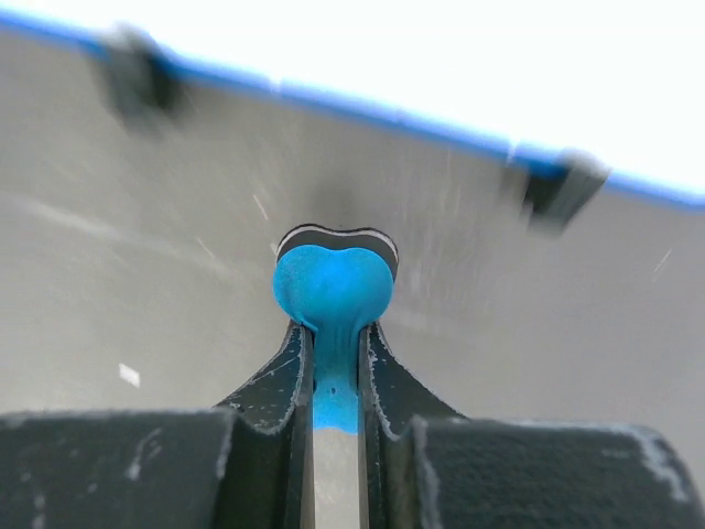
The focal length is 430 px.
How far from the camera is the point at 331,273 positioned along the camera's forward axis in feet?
0.41

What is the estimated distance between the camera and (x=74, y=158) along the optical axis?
0.560 feet

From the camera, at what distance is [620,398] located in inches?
8.57

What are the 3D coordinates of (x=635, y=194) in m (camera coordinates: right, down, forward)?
(0.123, -0.032, 0.187)

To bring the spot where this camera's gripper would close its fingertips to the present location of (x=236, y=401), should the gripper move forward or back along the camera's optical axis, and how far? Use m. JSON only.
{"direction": "back", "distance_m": 0.068}

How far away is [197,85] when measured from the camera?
16.5cm

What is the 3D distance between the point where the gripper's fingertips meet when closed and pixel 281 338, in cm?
5.8

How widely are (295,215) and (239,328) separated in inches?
2.30

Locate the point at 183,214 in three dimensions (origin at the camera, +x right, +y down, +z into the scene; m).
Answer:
(-0.070, -0.022, 0.179)

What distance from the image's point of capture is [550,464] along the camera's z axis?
0.03 metres

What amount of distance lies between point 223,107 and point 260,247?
5.8cm

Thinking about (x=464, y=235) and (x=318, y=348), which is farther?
(x=464, y=235)

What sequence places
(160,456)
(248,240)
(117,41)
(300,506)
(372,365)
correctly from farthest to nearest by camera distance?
(248,240) → (117,41) → (372,365) → (300,506) → (160,456)

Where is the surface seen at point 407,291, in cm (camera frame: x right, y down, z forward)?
(2.5, 1.0, 19.4)

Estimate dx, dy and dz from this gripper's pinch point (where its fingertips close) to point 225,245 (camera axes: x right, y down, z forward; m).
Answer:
(-0.050, -0.030, 0.035)

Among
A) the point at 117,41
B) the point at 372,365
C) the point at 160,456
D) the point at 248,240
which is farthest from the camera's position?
the point at 248,240

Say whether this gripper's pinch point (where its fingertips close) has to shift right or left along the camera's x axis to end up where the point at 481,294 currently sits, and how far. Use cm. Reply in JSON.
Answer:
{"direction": "right", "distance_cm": 6.3}

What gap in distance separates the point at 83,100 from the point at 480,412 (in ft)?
0.73

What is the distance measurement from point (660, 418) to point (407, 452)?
0.25m

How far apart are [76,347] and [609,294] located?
0.811 ft

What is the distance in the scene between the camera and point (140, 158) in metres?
0.17

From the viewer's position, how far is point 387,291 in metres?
0.13

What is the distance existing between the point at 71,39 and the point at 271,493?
18.0 cm

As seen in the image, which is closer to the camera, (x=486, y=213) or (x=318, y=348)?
(x=318, y=348)

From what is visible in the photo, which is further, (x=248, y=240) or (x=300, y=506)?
(x=248, y=240)

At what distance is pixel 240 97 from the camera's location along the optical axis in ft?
0.55

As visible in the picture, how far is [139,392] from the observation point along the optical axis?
203 millimetres
